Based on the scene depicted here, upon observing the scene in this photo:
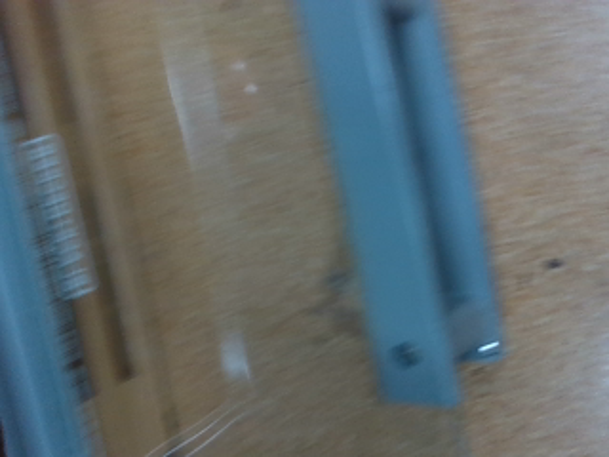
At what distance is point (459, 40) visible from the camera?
0.644 ft

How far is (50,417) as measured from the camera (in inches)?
9.23

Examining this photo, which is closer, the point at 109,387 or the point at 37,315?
the point at 37,315

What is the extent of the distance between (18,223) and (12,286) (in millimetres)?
25

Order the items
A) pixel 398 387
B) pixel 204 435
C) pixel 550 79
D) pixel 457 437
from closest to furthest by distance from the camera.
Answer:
pixel 398 387, pixel 550 79, pixel 457 437, pixel 204 435

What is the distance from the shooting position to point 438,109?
18.2cm

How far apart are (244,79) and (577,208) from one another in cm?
13.6

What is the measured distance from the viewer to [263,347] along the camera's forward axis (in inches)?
10.28

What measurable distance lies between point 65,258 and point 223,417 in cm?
10.7

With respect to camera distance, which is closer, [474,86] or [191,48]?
[474,86]

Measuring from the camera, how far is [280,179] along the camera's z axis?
0.241m

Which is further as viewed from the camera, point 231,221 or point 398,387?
point 231,221

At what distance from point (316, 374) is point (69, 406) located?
0.100m

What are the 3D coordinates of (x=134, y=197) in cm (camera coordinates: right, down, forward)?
(-8.8, -1.5, 28.4)

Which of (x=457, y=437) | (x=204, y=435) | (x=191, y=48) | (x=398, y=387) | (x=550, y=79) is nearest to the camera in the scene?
(x=398, y=387)

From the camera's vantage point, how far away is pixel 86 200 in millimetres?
266

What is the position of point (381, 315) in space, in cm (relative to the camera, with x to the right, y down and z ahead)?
(1.9, 2.4, 16.2)

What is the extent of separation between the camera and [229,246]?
0.855 ft

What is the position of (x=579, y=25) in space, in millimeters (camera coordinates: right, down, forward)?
(81, -61, 178)

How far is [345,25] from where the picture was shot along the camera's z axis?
0.149 m

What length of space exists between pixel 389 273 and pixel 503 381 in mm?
83

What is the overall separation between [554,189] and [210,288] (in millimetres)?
155

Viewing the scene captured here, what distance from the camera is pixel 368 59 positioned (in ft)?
0.483
